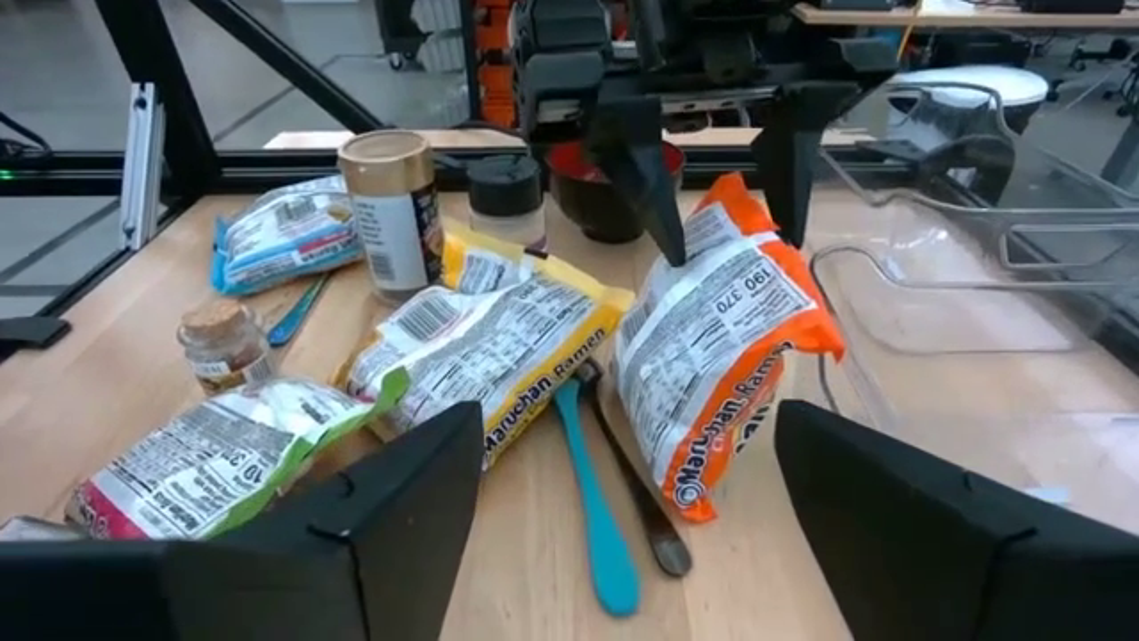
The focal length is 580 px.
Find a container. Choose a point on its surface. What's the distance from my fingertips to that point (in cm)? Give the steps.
Where the fingertips would meet: at (628, 421), depth ≈ 10.9 cm
Container: at (385, 162), depth ≈ 35.3 cm
Forward = object depth - fingertip depth = 35.3 - 10.9 = 24.4 cm
Right of the fingertips ≈ -12.6 cm
Down from the fingertips ≈ -11.7 cm
Distance = √(forward² + right² + down²) = √(24.4² + (-12.6)² + (-11.7)²) = 29.8 cm
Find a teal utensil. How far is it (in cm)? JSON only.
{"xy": [611, 559], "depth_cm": 25.2}
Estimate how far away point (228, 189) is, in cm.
57.9
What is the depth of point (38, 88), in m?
3.166
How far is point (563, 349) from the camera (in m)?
0.307
